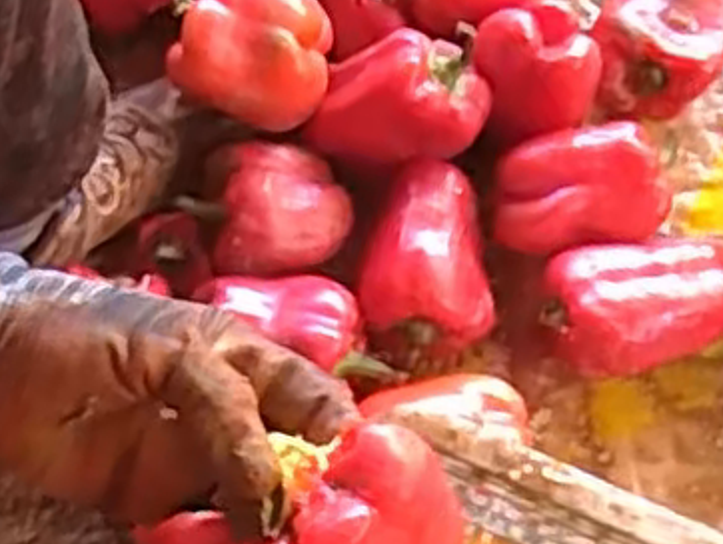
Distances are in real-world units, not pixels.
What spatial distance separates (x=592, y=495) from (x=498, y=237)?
33.4cm

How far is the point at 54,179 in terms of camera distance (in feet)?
2.369

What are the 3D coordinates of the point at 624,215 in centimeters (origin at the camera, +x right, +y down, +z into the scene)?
(16.9, -3.7, 82.2)

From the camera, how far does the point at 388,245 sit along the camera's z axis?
0.801 m

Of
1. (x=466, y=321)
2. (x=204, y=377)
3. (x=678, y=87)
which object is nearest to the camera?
(x=204, y=377)

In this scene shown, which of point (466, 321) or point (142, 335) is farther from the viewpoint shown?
point (466, 321)

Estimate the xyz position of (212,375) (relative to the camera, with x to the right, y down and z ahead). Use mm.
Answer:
(-46, 32, 387)

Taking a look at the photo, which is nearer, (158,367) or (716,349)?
(158,367)

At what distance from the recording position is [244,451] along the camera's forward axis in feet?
1.265

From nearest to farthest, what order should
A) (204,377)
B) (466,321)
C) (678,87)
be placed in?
(204,377) → (466,321) → (678,87)

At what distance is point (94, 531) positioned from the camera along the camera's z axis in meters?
0.808

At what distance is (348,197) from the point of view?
0.848 m

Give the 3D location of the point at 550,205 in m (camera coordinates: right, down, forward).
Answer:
(0.123, -0.044, 0.830)

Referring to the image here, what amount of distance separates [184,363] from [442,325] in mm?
421

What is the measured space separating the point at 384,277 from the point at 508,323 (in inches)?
4.27

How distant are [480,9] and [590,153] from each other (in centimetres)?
13.4

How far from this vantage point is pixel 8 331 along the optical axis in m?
0.394

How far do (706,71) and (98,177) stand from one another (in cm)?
41.8

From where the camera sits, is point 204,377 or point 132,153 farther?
point 132,153

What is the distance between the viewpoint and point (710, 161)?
91.6 centimetres

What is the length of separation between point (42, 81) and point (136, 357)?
0.312 meters

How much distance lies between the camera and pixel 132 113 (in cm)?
83.1

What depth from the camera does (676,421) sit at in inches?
33.38
